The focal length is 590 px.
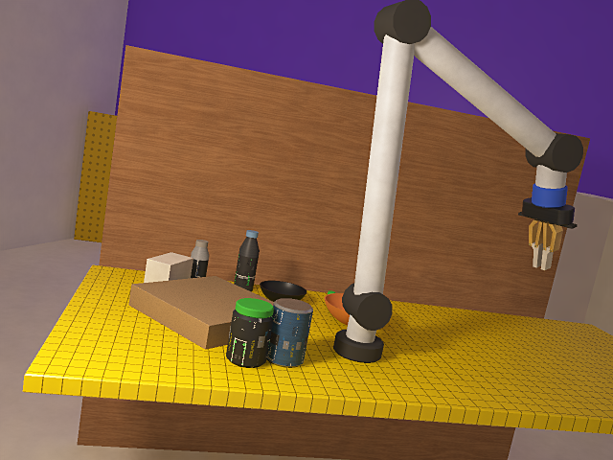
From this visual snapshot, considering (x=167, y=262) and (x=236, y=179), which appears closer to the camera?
(x=167, y=262)

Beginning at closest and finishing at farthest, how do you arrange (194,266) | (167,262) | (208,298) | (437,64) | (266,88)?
(437,64) → (208,298) → (167,262) → (194,266) → (266,88)

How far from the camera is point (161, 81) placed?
1647mm

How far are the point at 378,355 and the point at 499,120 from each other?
1.701 ft

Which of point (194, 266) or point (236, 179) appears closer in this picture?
point (194, 266)

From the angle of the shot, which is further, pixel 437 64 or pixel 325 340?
pixel 325 340

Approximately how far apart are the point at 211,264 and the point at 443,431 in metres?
1.02

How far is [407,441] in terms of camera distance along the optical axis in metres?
2.04

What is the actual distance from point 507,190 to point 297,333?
1141mm

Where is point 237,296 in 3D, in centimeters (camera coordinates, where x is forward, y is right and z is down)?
(127.2, -15.0, 14.4)

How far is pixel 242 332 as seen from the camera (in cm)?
101.7

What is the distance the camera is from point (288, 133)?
174.5cm

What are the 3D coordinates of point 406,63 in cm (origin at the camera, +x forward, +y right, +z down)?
(106.5, 18.2, -30.1)

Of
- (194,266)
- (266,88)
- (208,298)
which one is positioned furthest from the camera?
(266,88)

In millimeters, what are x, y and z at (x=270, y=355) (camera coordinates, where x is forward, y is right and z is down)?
(1067, -65, 227)

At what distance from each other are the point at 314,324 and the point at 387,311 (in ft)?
0.77

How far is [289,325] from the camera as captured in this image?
3.434 feet

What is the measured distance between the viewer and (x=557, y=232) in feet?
4.04

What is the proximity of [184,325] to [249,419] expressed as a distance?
35.51 inches

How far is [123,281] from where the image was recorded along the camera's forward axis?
54.69 inches

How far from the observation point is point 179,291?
123.4 cm

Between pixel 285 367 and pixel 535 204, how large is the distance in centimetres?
62.2

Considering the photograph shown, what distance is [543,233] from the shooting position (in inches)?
49.30
